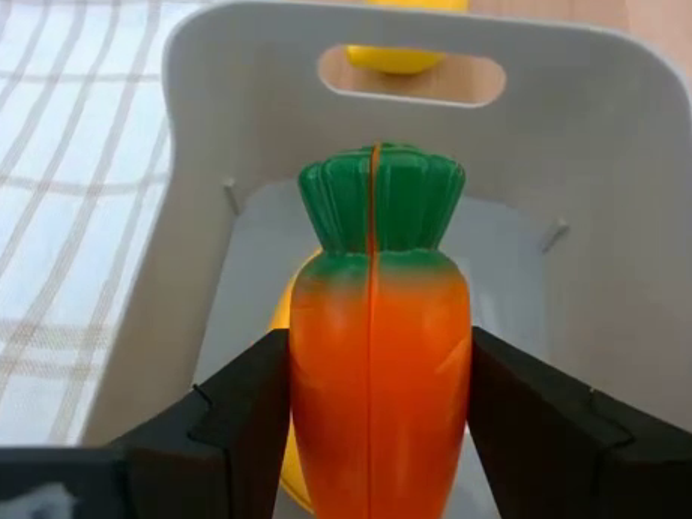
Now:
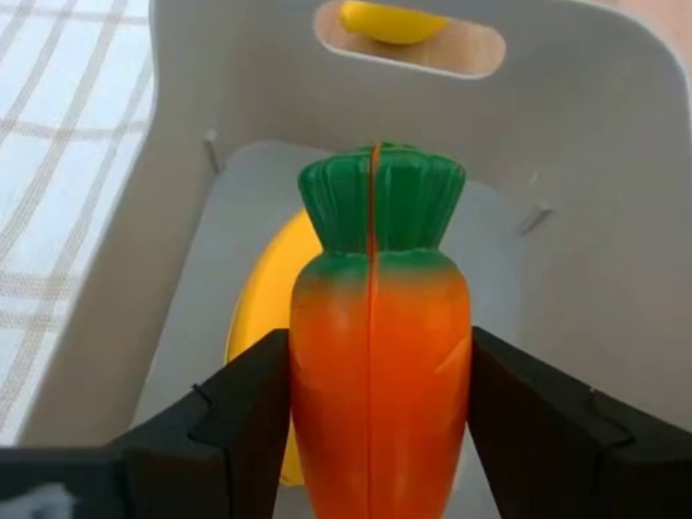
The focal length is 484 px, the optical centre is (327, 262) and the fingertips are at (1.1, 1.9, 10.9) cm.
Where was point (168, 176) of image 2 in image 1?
[191, 224]
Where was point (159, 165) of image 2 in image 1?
[181, 216]
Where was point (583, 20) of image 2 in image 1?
[578, 43]
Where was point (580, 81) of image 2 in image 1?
[582, 101]
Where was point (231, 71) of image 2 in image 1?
[244, 119]
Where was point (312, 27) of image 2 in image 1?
[318, 74]
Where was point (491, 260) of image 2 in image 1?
[512, 277]
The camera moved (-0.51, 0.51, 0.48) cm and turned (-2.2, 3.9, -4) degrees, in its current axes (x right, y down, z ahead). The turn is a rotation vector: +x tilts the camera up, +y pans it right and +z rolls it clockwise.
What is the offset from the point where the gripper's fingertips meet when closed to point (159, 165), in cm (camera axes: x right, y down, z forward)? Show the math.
Same point in image 1: (181, 216)
Lens distortion: small
Without the rotation = (181, 216) rotated by (2.2, -3.9, 4) degrees = (148, 184)
Shift in y = 184 − 165 = 19 px
Pixels from centre = 184 − 262 = -78 px
Depth = (focal length × move down − pixels from centre × move ahead) / shift = (484 × 0.51 − (-78) × 0.48) / 19 = (246.84 − (-37.44)) / 19 = 284.28 / 19 = 15.0 cm
Right of the camera = (x − centre x) × depth / focal length = (159 − 327) × 15.0 / 484 = -5.2 cm
Down from the camera = (y − centre y) × depth / focal length = (165 − 262) × 15.0 / 484 = -3.0 cm
From the fingertips = (right, down, depth) − fingertips = (-5.2, -3.0, 15.0) − (1.1, 1.9, 10.9) = (-6.3, -4.9, 4.1) cm
Between the fingers? no
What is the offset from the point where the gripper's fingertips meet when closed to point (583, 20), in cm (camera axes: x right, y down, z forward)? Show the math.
Same point in image 1: (578, 43)
Lens distortion: small
Without the rotation = (578, 43) rotated by (2.2, -3.9, 4) degrees = (556, 45)
Shift in x = 556 − 583 = -27 px
Pixels from centre = 556 − 327 = 229 px
Depth = (focal length × move right − pixels from centre × move ahead) / shift = (484 × (-0.51) − 229 × 0.48) / (-27) = (-246.84 − 109.92) / (-27) = -356.76 / (-27) = 13.2 cm
Right of the camera ≈ 7.1 cm
Down from the camera ≈ -6.7 cm
From the fingertips = (right, down, depth) − fingertips = (7.1, -6.7, 13.2) − (1.1, 1.9, 10.9) = (6.0, -8.6, 2.3) cm
Between the fingers? no
